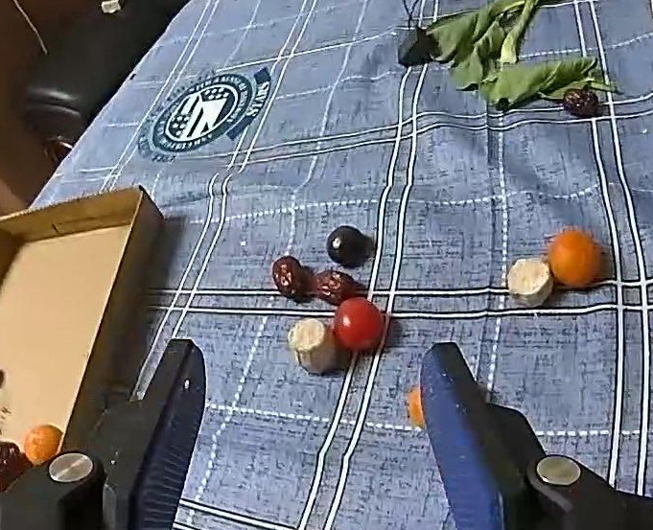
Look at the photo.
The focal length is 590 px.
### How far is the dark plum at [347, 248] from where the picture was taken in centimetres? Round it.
about 39cm

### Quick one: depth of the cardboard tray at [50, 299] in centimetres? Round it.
about 49cm

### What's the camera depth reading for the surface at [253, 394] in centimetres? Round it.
about 37cm

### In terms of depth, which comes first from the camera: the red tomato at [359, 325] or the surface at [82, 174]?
the red tomato at [359, 325]

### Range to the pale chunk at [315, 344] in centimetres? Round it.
about 34cm

